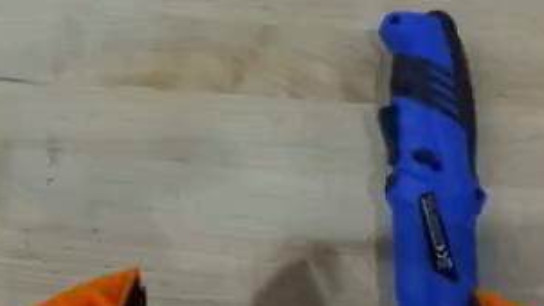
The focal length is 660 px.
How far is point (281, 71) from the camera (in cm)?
41.5
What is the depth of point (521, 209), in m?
0.397
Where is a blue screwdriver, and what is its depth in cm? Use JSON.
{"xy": [435, 195], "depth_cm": 36.2}
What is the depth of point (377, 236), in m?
0.404
